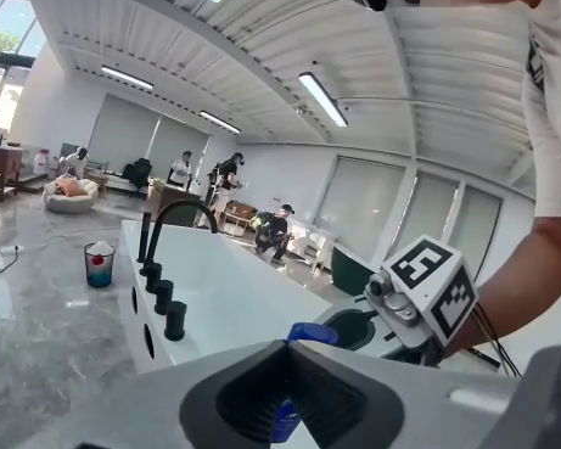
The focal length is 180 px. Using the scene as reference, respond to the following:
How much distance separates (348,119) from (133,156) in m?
5.502

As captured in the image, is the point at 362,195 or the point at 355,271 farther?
the point at 362,195

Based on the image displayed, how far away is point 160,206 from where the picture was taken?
1.879 metres

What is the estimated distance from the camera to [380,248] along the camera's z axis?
3299 millimetres

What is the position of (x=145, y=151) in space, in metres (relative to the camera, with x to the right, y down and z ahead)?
(-3.819, -2.187, 4.516)

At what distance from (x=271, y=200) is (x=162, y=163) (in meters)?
3.387

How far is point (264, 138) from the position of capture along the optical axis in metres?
5.100

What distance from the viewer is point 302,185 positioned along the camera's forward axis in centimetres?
451.9

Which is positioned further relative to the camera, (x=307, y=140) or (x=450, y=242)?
(x=307, y=140)

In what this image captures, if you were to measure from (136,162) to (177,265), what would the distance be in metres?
5.071

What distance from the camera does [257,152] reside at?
5.507 meters

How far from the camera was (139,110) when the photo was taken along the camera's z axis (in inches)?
159.04

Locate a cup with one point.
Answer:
(99, 264)

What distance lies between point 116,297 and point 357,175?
14.447 ft

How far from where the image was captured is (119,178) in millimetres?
4249

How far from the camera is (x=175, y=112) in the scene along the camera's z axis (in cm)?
454.7

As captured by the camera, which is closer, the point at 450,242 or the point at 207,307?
the point at 207,307

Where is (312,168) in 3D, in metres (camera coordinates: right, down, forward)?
(0.761, -1.378, 4.425)
